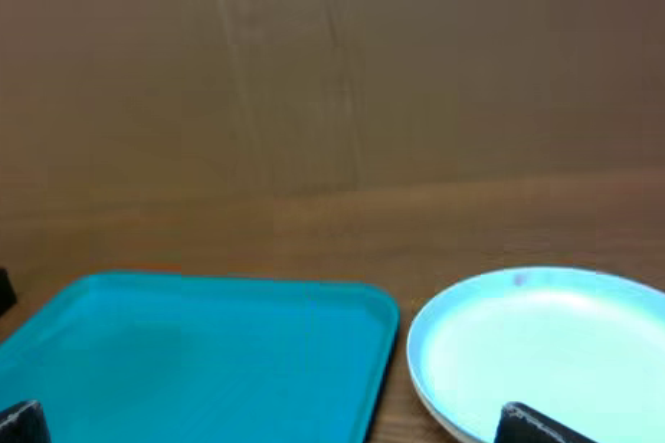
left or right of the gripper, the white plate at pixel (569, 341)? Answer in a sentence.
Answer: With respect to the fingers, the white plate at pixel (569, 341) is located on the right.
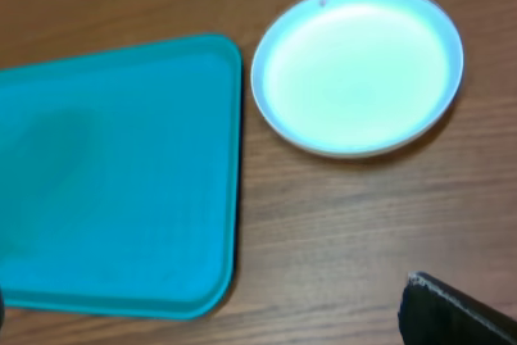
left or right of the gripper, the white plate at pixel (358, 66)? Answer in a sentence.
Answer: With respect to the fingers, the white plate at pixel (358, 66) is located on the right.
